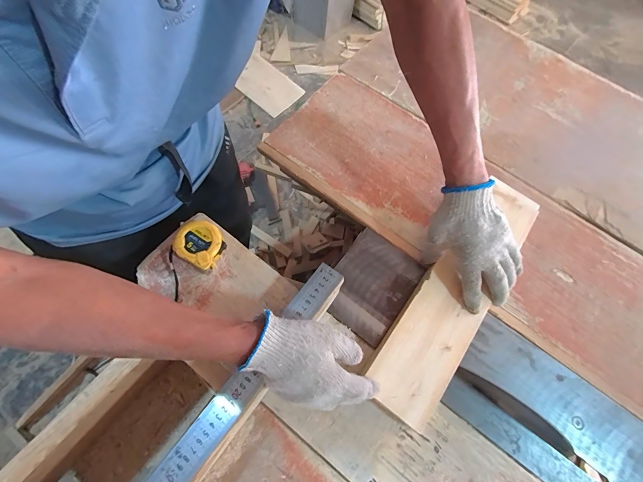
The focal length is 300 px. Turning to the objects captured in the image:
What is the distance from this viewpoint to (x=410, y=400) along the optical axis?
0.386m

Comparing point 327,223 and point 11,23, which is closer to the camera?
point 11,23

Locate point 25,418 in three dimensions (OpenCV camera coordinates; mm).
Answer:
(-467, 280, 481)

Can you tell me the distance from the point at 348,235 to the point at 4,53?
1.187 meters

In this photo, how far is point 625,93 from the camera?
2.103 feet

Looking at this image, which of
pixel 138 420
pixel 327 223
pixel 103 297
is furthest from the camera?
pixel 327 223

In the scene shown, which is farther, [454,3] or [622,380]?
[622,380]

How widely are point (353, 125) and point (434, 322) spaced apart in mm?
379

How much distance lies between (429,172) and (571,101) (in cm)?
37.1

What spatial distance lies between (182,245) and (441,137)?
1.260 feet

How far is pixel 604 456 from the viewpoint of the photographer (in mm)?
397

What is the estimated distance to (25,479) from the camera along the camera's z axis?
1.213ft

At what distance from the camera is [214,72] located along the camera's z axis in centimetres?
29.1

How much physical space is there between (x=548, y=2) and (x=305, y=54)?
59.74 inches

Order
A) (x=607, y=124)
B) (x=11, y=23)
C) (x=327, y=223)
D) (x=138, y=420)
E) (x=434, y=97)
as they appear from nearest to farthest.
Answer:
(x=11, y=23), (x=434, y=97), (x=138, y=420), (x=607, y=124), (x=327, y=223)

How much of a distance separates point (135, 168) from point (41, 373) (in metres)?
1.236

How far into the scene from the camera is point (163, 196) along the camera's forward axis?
428 mm

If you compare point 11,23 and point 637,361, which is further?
point 637,361

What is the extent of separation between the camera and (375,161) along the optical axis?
1.810ft

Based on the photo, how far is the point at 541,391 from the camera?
0.425 m

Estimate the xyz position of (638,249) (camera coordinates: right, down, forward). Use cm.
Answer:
(53.4, 1.3, 51.3)

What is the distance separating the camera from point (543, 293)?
1.567ft

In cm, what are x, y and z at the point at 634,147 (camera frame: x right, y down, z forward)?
(61.0, -18.4, 59.3)
